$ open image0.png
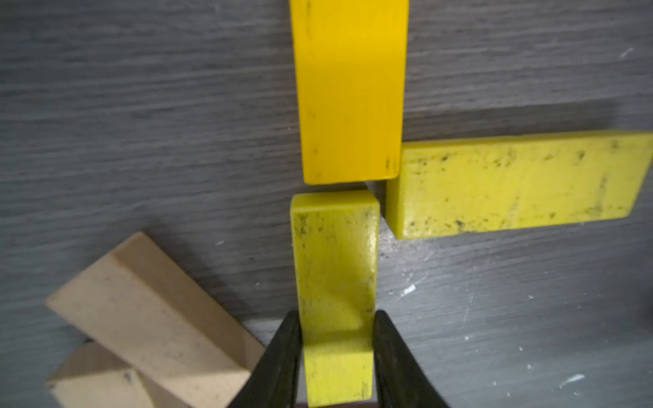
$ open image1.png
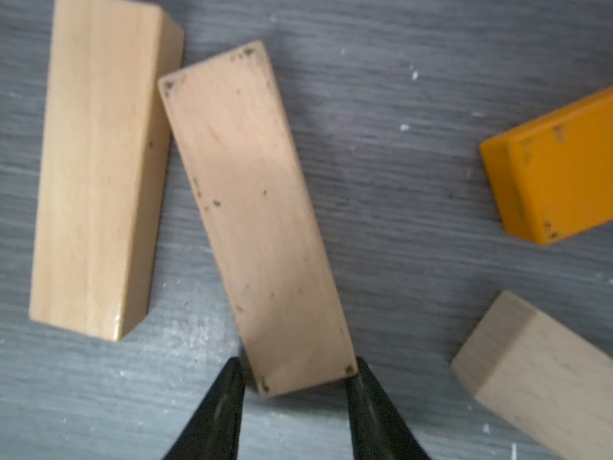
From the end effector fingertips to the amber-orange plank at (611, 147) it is 10.2 cm.
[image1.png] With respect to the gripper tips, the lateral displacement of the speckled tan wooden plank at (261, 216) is 1.2 cm to the left.
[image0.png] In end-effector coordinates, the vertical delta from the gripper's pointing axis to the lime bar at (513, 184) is 5.8 cm up.
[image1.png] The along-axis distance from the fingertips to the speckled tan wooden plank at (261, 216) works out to 0.6 cm.
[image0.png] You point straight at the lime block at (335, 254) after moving 0.1 cm to the right and 4.2 cm up.
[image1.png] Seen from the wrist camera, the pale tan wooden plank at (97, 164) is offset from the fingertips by 5.7 cm to the left.
